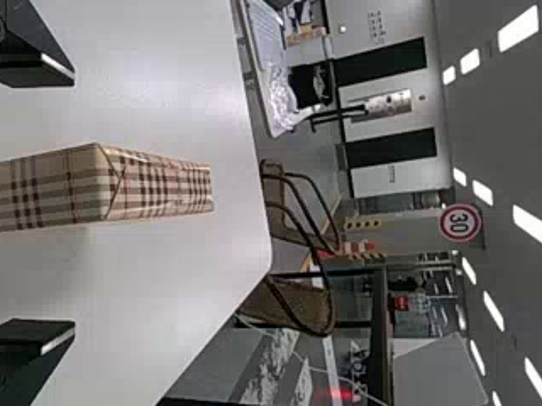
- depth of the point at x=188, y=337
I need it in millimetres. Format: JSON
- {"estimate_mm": 430}
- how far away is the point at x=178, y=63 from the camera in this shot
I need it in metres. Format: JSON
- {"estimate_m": 0.468}
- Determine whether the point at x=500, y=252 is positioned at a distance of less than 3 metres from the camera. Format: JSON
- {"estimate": false}
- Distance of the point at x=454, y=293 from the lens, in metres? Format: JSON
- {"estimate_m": 11.047}
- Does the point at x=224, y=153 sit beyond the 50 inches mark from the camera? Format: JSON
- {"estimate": false}
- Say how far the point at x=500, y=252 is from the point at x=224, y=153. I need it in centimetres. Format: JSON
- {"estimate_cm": 716.3}
